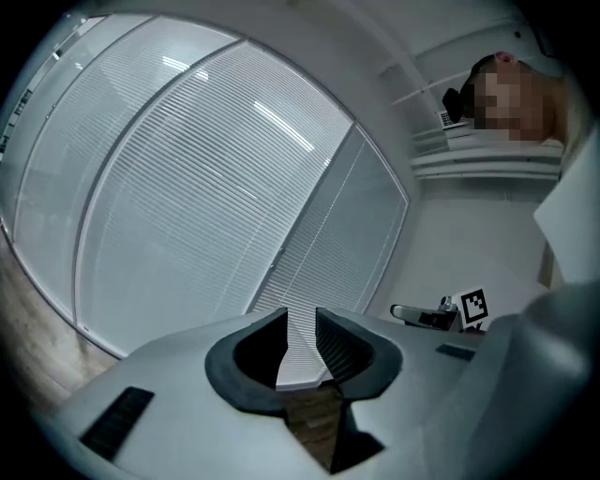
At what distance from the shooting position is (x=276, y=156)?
74.0 centimetres

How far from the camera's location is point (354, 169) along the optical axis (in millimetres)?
1013

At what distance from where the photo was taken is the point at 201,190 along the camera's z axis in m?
0.599

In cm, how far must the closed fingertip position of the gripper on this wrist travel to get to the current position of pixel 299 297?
88.3

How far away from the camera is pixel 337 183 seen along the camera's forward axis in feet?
3.129

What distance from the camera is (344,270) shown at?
1076 millimetres

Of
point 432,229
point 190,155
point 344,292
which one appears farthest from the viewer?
point 432,229

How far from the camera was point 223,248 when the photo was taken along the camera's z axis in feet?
2.247

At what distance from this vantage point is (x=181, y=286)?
0.595 m

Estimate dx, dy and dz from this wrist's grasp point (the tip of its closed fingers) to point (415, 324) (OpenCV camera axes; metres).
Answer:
(0.206, 0.106, 0.088)

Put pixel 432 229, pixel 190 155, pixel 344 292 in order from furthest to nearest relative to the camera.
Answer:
1. pixel 432 229
2. pixel 344 292
3. pixel 190 155

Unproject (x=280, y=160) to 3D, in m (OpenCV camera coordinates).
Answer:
(-0.119, -0.464, 0.757)

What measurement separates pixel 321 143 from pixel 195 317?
1.343 m

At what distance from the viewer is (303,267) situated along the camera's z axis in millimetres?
909

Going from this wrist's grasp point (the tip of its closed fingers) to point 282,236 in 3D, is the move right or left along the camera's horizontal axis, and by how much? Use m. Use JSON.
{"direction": "left", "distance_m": 0.117}

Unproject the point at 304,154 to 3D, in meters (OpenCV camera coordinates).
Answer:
(0.019, -0.544, 0.813)

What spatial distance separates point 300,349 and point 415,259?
1550 mm

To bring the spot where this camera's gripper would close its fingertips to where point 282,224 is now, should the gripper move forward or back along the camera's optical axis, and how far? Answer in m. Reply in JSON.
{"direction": "forward", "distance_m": 0.704}

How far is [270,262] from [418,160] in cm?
209.2

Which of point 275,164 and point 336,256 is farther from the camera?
point 336,256

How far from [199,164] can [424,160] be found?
2.260m

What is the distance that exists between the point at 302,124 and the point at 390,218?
3.850ft

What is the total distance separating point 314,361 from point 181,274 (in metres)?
1.297

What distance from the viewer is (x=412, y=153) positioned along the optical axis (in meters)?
1.404

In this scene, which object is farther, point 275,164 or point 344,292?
point 344,292

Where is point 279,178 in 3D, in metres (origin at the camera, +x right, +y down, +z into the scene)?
(-0.123, -0.355, 0.771)
